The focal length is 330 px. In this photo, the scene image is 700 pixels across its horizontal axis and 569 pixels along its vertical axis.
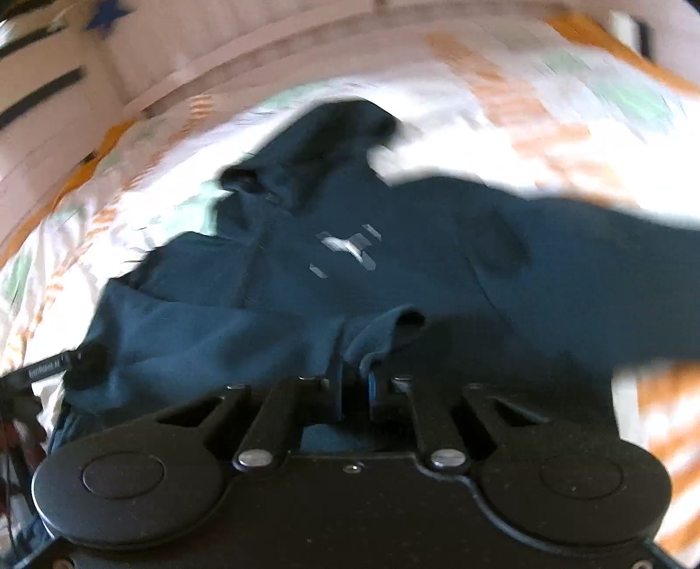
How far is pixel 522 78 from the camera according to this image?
0.421m

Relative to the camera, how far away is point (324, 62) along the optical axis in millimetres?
818

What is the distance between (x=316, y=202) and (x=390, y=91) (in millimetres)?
321

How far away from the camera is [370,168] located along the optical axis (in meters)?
0.295

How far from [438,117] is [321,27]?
800mm

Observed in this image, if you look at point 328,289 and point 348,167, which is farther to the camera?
point 348,167

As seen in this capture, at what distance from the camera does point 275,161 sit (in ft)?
1.165

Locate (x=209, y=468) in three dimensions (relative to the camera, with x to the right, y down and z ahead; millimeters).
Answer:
(-27, 34, 50)

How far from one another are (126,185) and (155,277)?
0.567 metres

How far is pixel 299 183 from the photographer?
0.301 m

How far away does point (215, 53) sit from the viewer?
2.822 feet

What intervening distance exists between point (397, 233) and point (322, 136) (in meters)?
0.210

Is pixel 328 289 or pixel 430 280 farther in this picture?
pixel 328 289

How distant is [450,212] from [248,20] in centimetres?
112.7

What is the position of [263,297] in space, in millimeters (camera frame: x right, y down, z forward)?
(-67, 8, 234)

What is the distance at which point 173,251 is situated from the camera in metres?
0.334

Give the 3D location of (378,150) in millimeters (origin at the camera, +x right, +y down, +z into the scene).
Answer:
(28, -154, 347)

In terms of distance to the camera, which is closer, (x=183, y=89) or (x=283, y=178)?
(x=283, y=178)

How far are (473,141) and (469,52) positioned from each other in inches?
21.07

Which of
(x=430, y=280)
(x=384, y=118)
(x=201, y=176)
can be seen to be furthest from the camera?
(x=201, y=176)

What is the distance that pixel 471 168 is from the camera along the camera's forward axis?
0.282 meters

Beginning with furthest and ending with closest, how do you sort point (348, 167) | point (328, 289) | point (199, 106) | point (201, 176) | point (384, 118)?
1. point (199, 106)
2. point (201, 176)
3. point (384, 118)
4. point (348, 167)
5. point (328, 289)

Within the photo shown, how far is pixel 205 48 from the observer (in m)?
0.867
